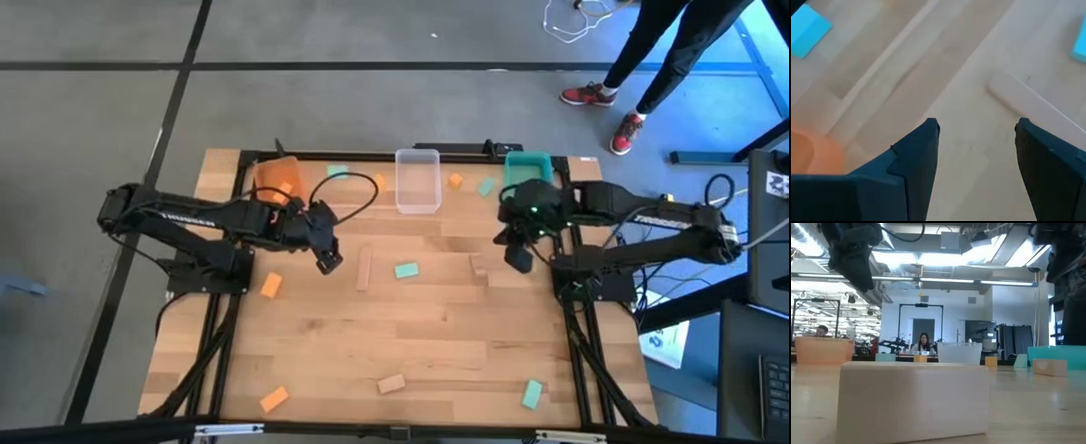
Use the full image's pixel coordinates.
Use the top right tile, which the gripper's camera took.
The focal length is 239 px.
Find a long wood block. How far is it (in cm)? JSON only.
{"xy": [1038, 107], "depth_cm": 27.3}
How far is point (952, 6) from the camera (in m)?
0.317
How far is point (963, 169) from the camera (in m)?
0.265
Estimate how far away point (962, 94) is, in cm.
28.7
